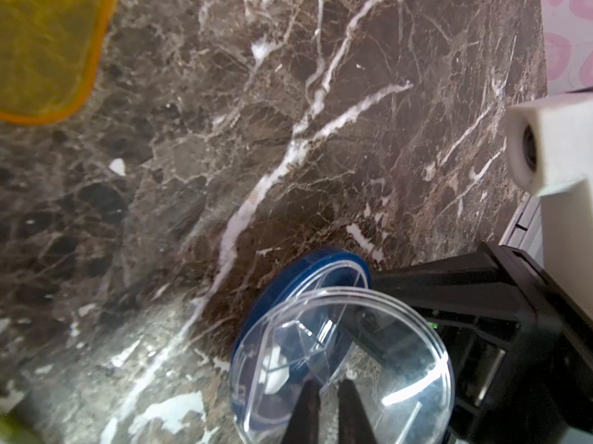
[INFO] the surface at (x=198, y=393) z distance from camera: 135 millimetres
[INFO] the surface at (x=442, y=221) to the surface at (x=198, y=393) dist: 190 millimetres
[INFO] Euclidean distance the surface at (x=91, y=105) to the surface at (x=213, y=306): 78 millimetres
[INFO] lens-to-surface at (x=72, y=332) distance: 106 millimetres
